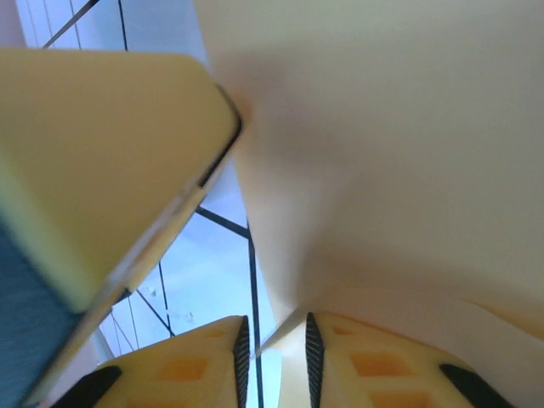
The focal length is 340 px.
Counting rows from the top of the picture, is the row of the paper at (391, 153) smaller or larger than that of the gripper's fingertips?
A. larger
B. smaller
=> B
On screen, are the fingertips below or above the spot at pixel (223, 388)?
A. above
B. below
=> A
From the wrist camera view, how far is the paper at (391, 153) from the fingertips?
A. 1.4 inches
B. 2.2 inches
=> B
